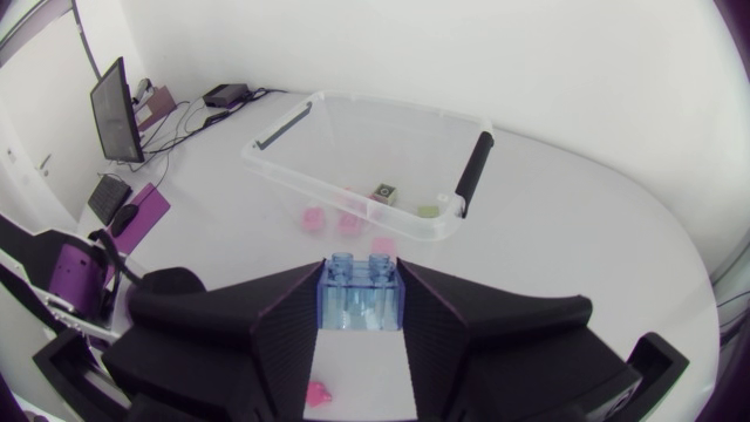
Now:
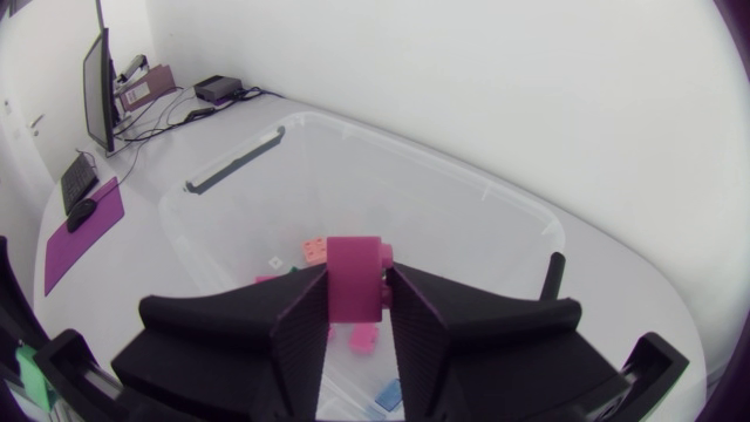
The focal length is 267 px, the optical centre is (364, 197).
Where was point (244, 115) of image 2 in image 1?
[256, 112]
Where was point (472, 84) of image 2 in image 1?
[438, 55]
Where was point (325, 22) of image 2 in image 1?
[315, 25]
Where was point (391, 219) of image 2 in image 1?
[391, 148]
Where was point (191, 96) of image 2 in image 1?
[201, 106]
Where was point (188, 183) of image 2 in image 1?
[256, 141]
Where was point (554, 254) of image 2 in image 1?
[482, 133]
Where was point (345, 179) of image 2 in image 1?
[356, 129]
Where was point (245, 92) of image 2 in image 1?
[252, 93]
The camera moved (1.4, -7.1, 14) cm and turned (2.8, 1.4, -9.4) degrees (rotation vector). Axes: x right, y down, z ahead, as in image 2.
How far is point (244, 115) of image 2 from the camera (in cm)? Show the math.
Match in image 1: (256, 112)
Lens distortion: too large to triangulate
Estimated depth ≈ 69.5 cm
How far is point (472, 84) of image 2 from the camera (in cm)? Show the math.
Match in image 1: (438, 55)
Lens distortion: too large to triangulate
Estimated depth ≈ 41.1 cm
